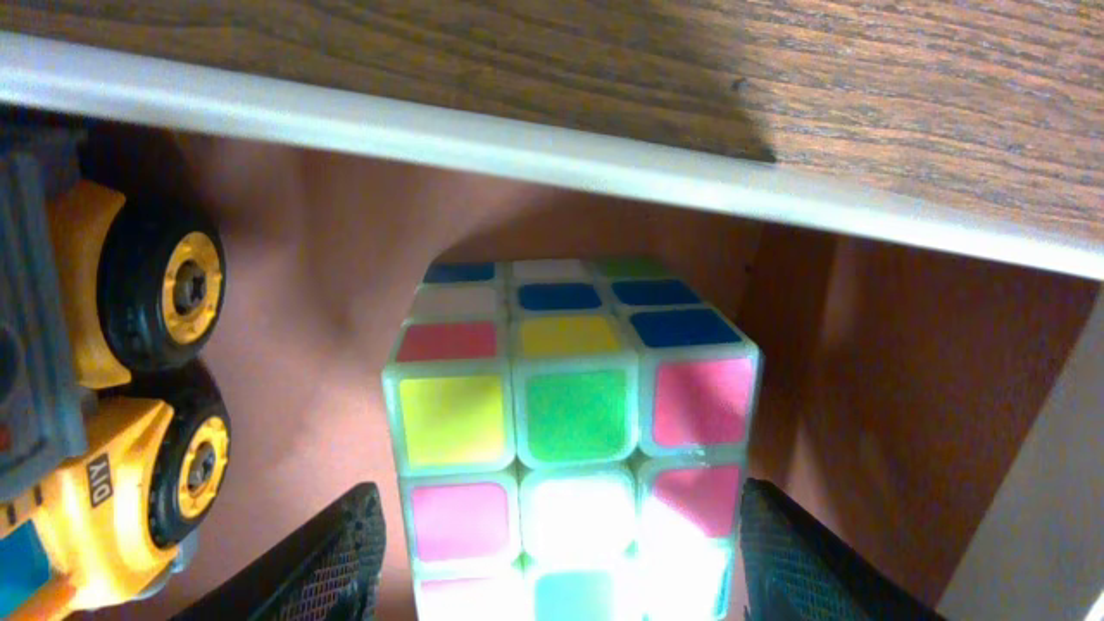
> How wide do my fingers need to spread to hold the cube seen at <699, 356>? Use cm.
1.9 centimetres.
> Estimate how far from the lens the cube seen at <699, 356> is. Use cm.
8.7 centimetres.
